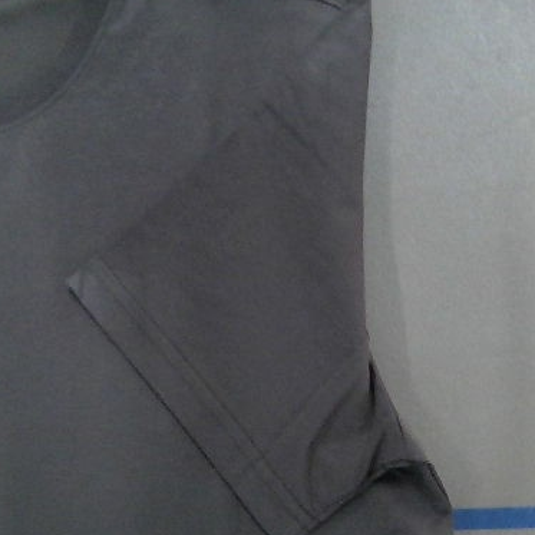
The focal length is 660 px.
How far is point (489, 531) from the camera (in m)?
0.302
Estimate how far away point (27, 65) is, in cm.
35.9
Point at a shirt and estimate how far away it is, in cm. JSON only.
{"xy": [121, 453], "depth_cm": 33.2}
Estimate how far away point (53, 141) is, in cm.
35.2
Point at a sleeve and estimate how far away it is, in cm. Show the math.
Pixel: (230, 296)
Edge pixels: (86, 306), (362, 264)
Size in pixels = √((362 − 86)² + (306 − 264)²) = 279 px
Real size ≈ 14.2 cm
Distance = focal length × real size / size in pixels = 660 × 14.2 / 279 = 33.6 cm
